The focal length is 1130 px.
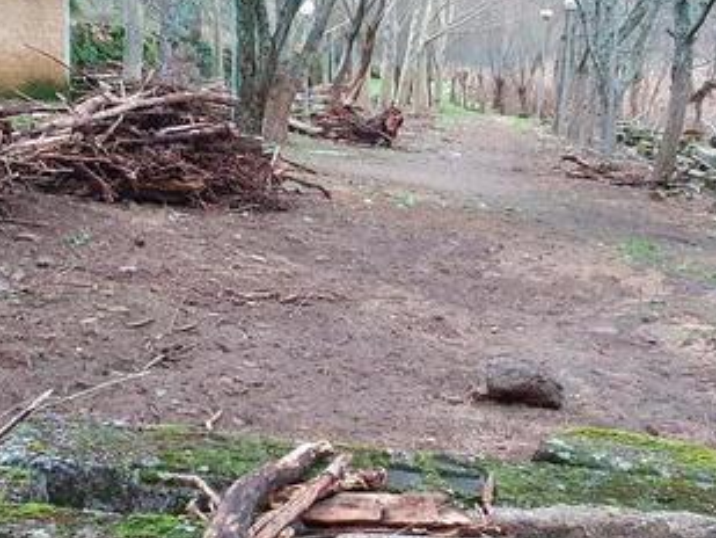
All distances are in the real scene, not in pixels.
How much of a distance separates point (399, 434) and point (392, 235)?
562cm

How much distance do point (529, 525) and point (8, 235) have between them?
5.14m

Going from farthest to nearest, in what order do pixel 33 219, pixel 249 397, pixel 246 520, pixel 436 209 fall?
pixel 436 209 → pixel 33 219 → pixel 249 397 → pixel 246 520

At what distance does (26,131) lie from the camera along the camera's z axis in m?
9.14

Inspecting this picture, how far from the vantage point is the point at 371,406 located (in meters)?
4.87

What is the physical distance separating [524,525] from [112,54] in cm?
2460

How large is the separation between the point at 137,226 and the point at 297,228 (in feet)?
5.54

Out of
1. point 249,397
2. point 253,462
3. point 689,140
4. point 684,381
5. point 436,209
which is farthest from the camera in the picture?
point 689,140

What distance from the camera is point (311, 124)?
22.8 meters

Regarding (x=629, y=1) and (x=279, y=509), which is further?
(x=629, y=1)

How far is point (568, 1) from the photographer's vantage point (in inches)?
1085

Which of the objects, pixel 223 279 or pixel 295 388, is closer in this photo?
pixel 295 388

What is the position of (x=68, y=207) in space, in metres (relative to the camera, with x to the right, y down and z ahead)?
(-2.12, -0.45, 8.28)

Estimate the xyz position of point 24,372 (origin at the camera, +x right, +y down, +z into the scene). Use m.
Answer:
(-1.38, 0.43, 4.65)

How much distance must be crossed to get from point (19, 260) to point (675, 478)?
14.4 ft

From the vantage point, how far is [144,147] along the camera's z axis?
9383 mm

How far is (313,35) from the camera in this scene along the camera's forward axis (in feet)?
54.3

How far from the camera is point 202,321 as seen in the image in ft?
19.6

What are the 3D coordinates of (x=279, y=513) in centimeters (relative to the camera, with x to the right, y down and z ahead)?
(-18, 55, 253)

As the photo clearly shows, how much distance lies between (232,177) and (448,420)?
5.48 m

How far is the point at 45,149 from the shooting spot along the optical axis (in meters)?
8.62

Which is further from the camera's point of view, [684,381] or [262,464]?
[684,381]

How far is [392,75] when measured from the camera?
3627 cm
